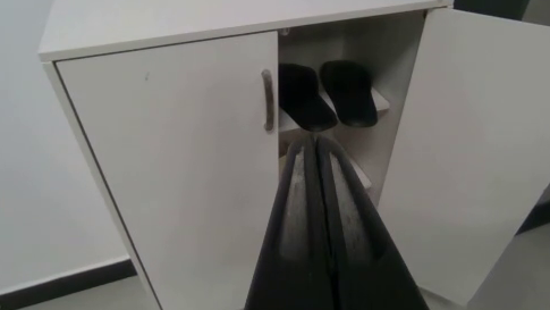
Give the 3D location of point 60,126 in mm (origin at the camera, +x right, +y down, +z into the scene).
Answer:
(-374, -49, 656)

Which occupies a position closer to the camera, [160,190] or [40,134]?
[160,190]

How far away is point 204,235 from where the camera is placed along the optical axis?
1.870ft

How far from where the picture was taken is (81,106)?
37.9cm

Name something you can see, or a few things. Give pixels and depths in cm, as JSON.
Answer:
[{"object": "cabinet", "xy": [150, 10], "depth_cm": 41.7}, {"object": "black slippers", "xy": [332, 89], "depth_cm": 65.6}]

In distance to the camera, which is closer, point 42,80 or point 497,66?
point 497,66

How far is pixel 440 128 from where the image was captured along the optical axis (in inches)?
21.84

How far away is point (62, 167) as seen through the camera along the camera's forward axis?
705 mm

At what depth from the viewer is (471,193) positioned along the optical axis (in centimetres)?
59.2

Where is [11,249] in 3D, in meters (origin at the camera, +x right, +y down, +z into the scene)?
(-0.549, 0.197, 0.780)

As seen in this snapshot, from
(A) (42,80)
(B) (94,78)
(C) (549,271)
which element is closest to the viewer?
(B) (94,78)

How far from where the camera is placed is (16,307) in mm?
870

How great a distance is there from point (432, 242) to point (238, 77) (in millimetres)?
500

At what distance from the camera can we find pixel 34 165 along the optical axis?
2.242 ft

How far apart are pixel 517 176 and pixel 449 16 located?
0.856 ft

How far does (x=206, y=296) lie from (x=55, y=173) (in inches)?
14.49

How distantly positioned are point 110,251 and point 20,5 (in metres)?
0.555

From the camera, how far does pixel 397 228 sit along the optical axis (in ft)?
2.344
